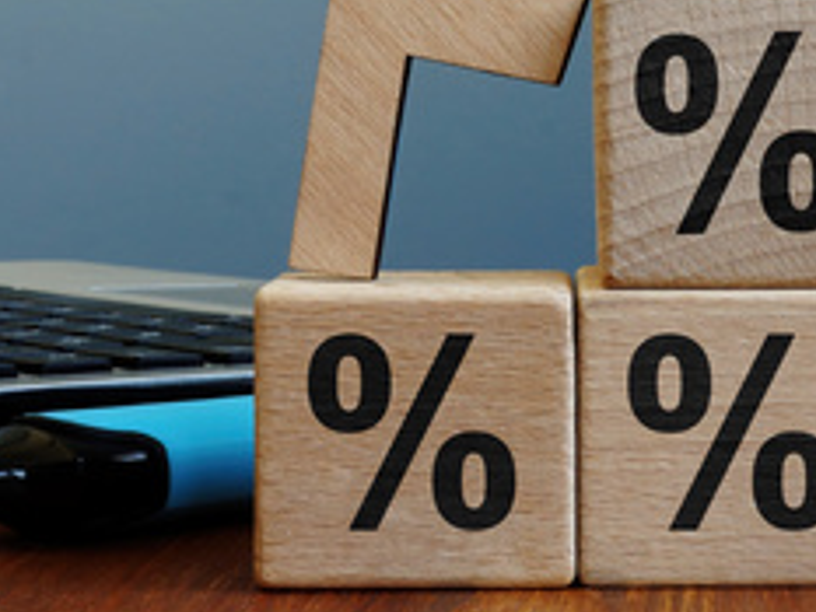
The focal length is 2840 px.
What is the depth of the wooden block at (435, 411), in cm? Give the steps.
Edges: (255, 430), (577, 430)
Actual size ~ 4.9 cm
Size in pixels = 577 - 255 = 322 px
Depth = focal length * actual size / size in pixels = 2840 * 4.9 / 322 = 43.2 cm
